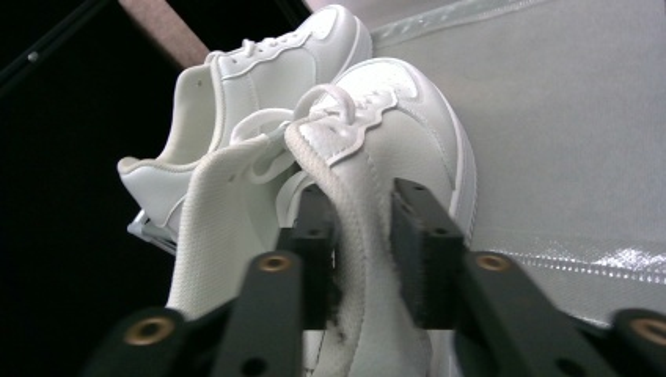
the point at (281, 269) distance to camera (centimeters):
7.0
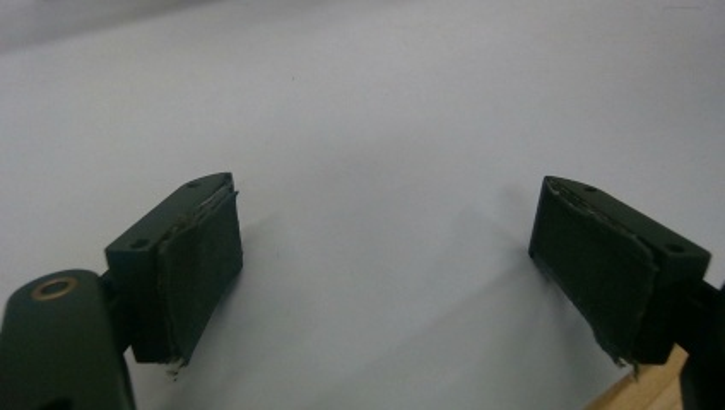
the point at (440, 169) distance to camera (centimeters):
12.2
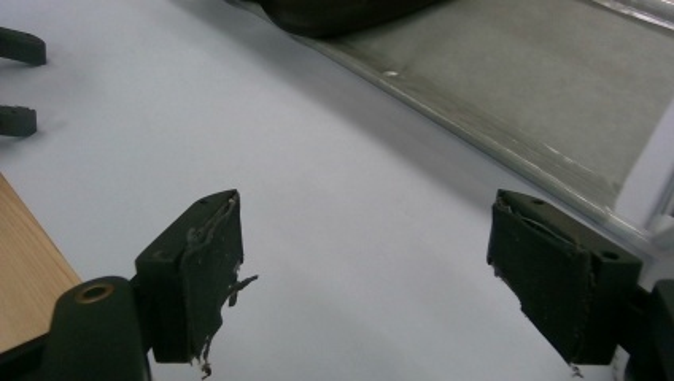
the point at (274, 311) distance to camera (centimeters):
19.4
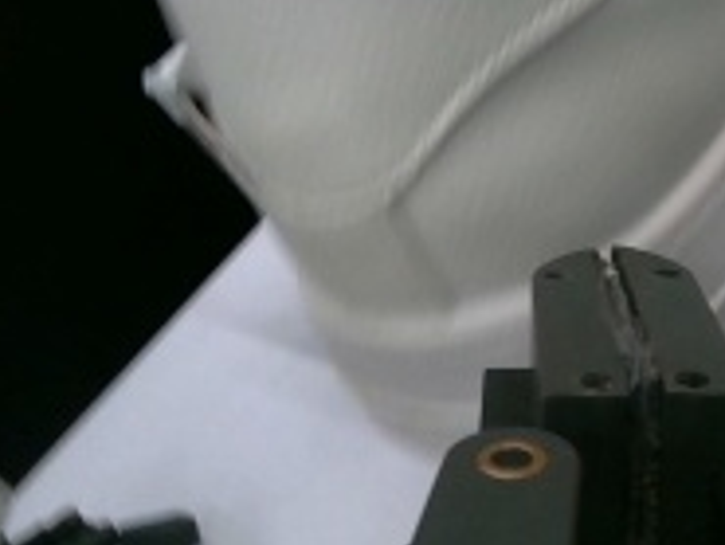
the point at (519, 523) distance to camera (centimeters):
6.2
